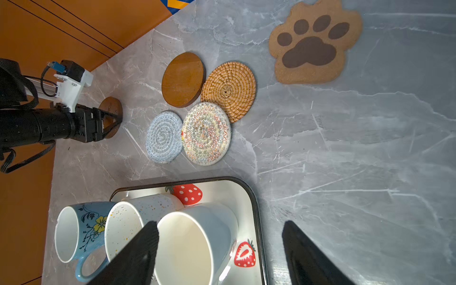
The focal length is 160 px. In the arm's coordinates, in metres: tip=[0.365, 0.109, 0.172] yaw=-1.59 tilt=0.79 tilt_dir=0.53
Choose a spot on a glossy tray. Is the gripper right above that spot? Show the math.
Glossy tray: at (257, 214)
Spot straight below the gripper: (271, 193)
Error right in the picture ≈ -0.017 m
Error up in the picture ≈ -0.024 m
Picture right, in the arm's axes = (cos(yaw), sin(yaw)) = (cos(-1.59), sin(-1.59)) = (-0.019, -1.000)
Picture up, in the arm's axes = (-sin(yaw), cos(yaw)) = (1.000, -0.019)
Move = error right · picture right + error up · picture up = -0.017 · (-0.019, -1.000) + (-0.024) · (1.000, -0.019) = (-0.024, 0.017) m
Target = tip + move = (0.365, 0.109) + (-0.024, 0.017) = (0.341, 0.126) m
Distance to move = √((-0.024)² + 0.017²) = 0.029 m
Lined up (within 0.02 m)? 0.029 ≥ 0.02, so no
